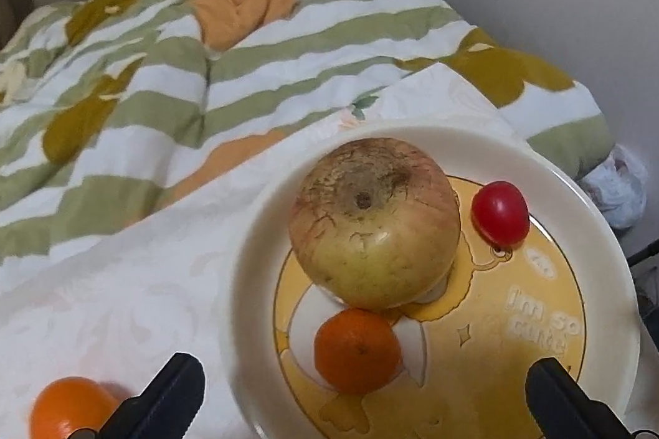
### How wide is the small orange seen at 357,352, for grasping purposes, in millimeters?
35

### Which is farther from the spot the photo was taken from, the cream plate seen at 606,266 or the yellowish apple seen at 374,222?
cream plate

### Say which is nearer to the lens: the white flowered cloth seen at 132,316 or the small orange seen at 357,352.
small orange

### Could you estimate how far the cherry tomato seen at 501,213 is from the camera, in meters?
0.19

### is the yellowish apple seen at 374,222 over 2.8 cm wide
Yes

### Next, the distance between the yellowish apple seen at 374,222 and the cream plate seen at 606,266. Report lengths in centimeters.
13

